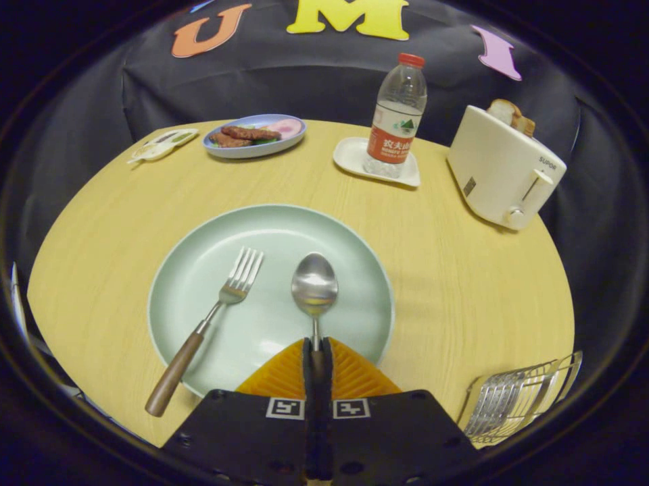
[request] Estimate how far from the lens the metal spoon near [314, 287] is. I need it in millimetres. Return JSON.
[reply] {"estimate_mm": 172}
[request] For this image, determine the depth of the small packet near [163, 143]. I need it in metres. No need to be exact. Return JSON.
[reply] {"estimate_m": 0.36}
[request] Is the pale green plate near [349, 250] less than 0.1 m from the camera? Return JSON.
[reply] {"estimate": false}
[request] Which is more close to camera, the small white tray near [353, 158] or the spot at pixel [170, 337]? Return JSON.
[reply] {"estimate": "spot at pixel [170, 337]"}
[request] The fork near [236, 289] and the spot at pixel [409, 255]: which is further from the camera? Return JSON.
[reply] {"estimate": "spot at pixel [409, 255]"}
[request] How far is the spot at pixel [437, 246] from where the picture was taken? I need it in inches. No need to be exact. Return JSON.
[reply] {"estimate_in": 9}
